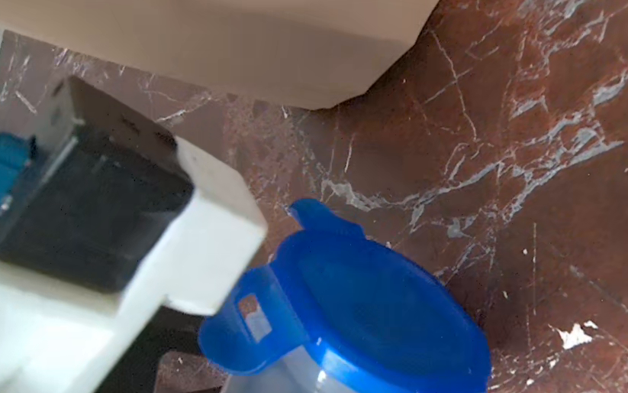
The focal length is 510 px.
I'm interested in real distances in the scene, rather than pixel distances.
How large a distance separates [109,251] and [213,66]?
0.449 ft

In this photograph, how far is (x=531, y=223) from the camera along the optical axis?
0.20 metres

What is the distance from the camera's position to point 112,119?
0.12 metres

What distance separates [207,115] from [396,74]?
0.16 m

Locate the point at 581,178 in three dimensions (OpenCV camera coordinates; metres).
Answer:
(0.106, -0.007, 0.187)

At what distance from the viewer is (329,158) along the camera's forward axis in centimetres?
29.5

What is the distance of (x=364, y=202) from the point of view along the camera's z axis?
27.0cm

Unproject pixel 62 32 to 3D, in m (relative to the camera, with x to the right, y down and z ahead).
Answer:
(-0.082, -0.052, 0.214)

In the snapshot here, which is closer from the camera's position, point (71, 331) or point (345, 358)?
point (71, 331)

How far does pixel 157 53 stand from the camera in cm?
22.8

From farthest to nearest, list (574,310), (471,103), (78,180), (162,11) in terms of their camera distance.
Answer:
(471,103), (162,11), (574,310), (78,180)

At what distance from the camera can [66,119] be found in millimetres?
110

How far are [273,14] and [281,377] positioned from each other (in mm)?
126

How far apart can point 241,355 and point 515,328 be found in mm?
105

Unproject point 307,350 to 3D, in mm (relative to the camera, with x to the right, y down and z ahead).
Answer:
(-1, 43, 156)

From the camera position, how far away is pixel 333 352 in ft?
0.50

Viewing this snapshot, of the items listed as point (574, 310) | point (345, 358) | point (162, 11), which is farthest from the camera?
point (162, 11)

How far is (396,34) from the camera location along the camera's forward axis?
24.8cm

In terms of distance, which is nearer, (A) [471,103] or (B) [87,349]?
(B) [87,349]

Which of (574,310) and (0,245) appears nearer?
(0,245)

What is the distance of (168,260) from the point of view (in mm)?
122

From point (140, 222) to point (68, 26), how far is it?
0.12m

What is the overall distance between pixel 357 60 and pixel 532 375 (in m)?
0.16
